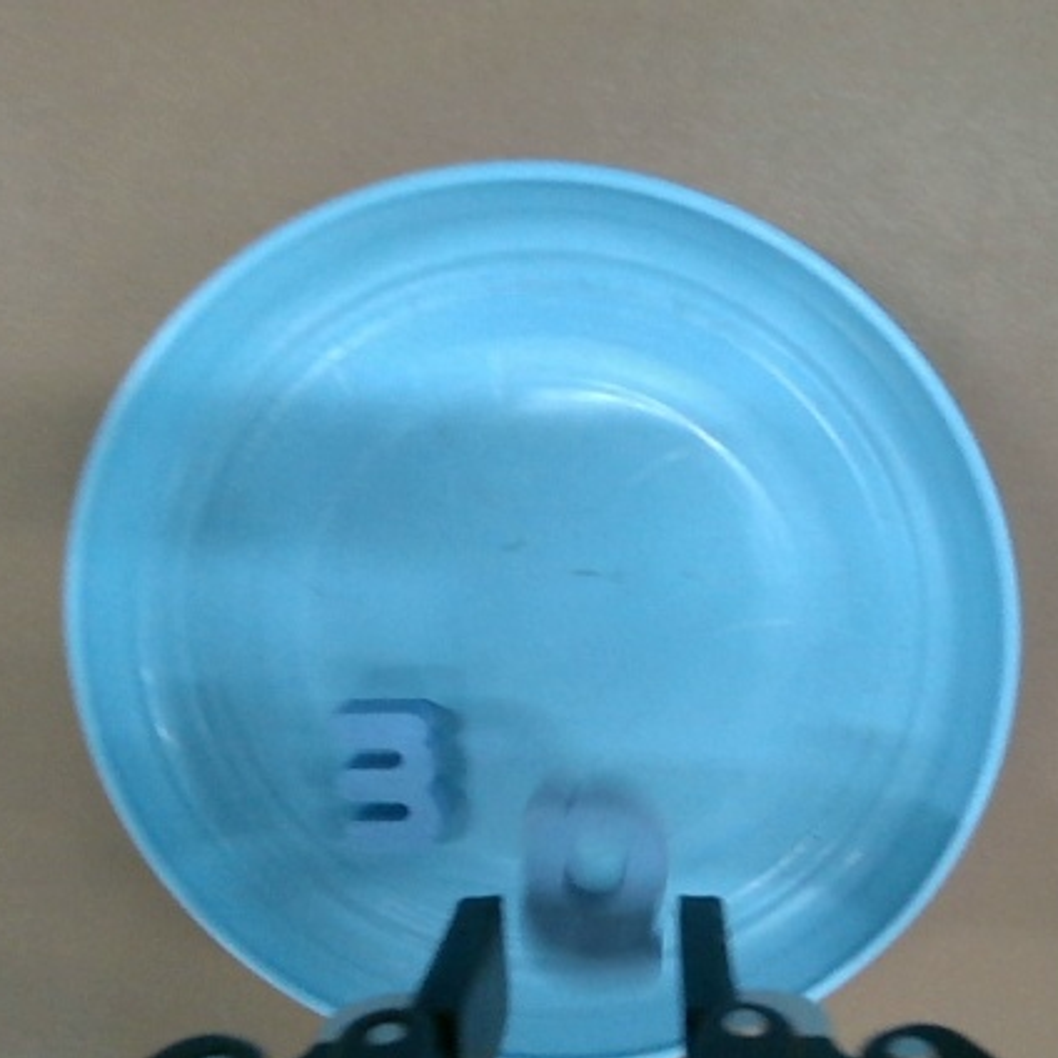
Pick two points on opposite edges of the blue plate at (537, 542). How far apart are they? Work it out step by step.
Physical size: about 19.4 cm
Opposite edges: (85, 471), (1002, 750)
Size in the image = sqrt((1002 - 85)^2 + (750 - 471)^2) = 959 px
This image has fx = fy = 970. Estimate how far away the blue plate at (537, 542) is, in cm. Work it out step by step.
Depth = focal length * physical size / size in the image = 970 * 19.4 / 959 = 19.6 cm
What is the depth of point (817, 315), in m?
0.19
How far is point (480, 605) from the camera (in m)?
0.22
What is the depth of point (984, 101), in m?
0.19
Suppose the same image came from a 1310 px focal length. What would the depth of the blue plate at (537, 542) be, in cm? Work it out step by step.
Depth = focal length * physical size / size in the image = 1310 * 19.4 / 959 = 26.5 cm
